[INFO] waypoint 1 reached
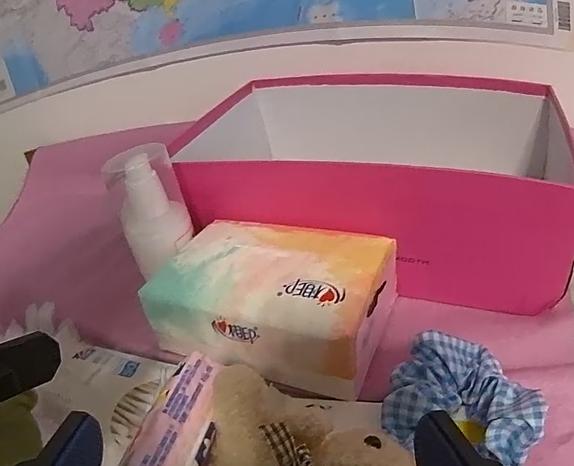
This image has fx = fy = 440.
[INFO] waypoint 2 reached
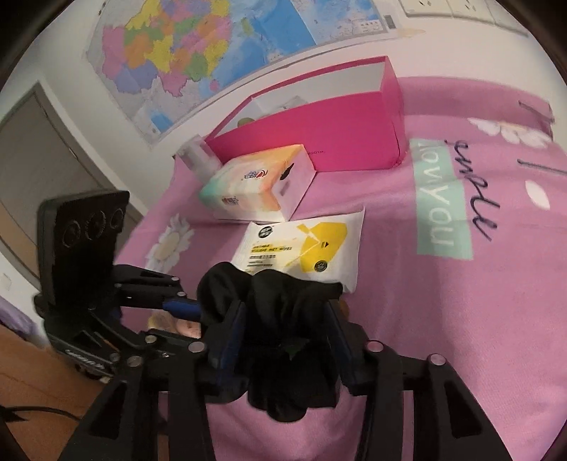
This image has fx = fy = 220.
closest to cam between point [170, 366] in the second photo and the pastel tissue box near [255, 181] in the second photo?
Point [170, 366] in the second photo.

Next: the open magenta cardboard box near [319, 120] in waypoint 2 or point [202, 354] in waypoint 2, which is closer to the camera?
Point [202, 354] in waypoint 2.

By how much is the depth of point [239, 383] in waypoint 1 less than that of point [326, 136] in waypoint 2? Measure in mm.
55 millimetres.

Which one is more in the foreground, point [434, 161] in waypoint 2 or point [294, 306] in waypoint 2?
Point [294, 306] in waypoint 2.

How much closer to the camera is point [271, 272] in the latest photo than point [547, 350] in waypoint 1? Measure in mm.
79 millimetres.

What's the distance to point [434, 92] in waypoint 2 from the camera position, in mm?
221 millimetres.

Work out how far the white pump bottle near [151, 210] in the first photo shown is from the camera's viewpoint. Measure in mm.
260 millimetres.

